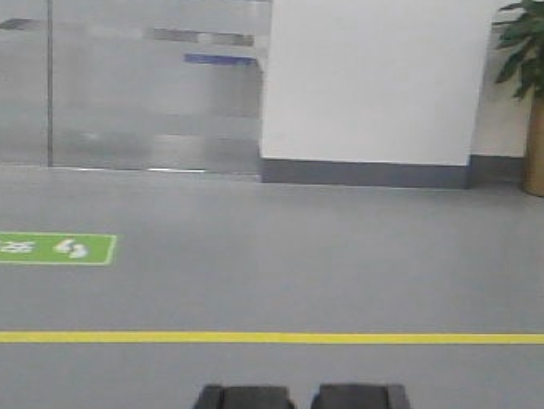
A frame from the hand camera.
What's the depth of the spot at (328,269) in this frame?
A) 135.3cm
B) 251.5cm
B
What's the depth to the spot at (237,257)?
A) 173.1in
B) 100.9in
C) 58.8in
B
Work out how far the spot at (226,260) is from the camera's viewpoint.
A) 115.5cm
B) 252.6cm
B
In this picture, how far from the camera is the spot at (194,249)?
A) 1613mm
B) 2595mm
B
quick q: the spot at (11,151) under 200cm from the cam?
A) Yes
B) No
B
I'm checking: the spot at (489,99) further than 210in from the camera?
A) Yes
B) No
B
